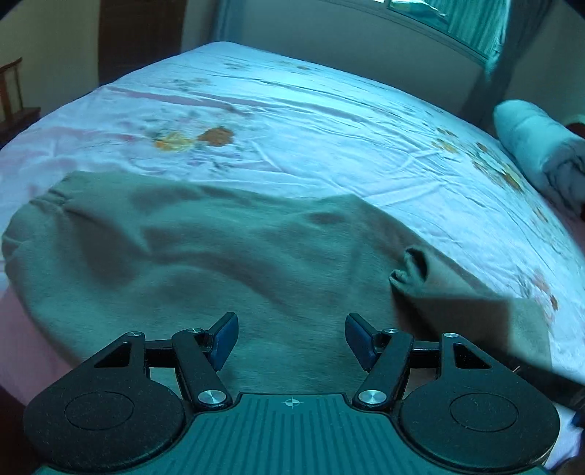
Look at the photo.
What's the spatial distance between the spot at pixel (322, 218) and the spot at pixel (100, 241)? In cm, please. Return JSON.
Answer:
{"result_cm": 20.6}
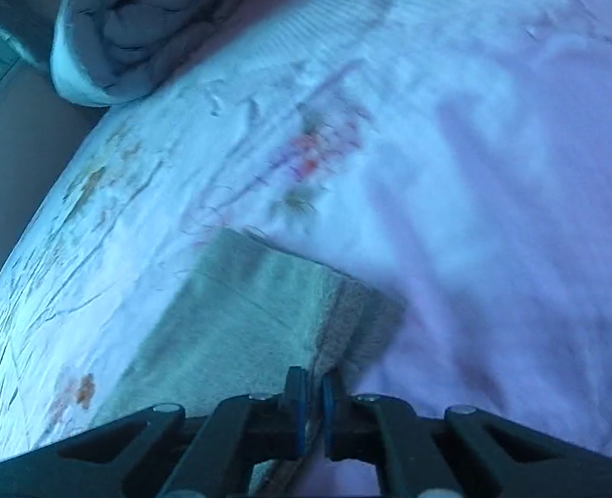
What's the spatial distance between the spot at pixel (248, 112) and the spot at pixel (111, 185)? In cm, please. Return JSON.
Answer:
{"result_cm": 31.1}
